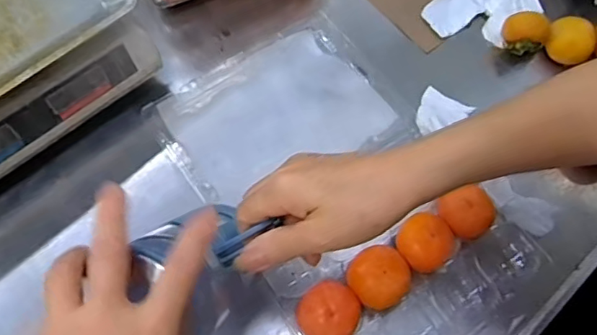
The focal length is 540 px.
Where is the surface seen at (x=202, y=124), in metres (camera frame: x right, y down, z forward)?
(-0.096, -0.043, 0.550)

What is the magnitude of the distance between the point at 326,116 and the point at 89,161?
0.784 ft

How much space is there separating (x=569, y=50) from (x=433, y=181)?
1.171 ft

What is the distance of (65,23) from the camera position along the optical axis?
1.553 feet

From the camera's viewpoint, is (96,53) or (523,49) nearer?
(96,53)

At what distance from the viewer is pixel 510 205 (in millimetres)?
501

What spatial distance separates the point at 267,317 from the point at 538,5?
1.485 ft

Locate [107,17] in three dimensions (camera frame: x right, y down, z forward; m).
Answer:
(-0.160, -0.125, 0.461)

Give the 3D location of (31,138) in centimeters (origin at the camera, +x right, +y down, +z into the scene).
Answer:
(-23.6, -2.5, 48.8)

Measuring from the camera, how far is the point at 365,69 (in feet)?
1.873

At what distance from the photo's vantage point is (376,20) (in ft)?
1.978

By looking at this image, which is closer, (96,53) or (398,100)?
(96,53)

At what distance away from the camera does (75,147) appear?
1.784 feet

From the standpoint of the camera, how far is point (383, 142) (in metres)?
0.530

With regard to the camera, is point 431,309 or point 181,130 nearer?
point 431,309

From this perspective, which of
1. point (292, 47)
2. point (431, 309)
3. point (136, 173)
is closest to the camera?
point (431, 309)

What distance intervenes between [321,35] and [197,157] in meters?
0.190

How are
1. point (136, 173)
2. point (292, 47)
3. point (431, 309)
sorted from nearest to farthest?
1. point (431, 309)
2. point (136, 173)
3. point (292, 47)

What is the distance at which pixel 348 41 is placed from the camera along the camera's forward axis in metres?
0.577

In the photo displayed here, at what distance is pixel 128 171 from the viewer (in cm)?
53.4

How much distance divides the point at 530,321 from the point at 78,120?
45.1 centimetres

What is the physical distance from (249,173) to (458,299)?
0.742 feet

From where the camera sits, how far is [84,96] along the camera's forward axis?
1.637ft
